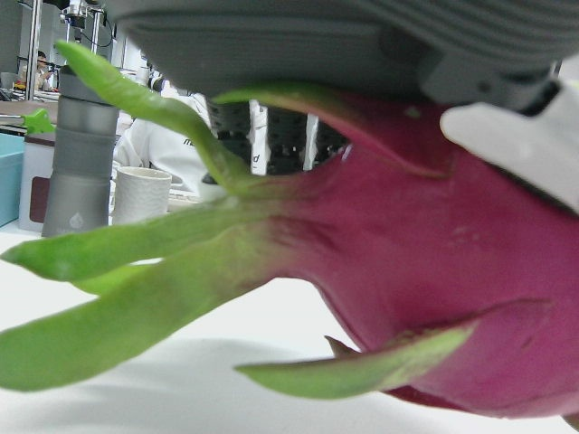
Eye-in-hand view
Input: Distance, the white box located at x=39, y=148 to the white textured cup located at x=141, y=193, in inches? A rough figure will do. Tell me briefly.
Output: About 6 in, straight-line.
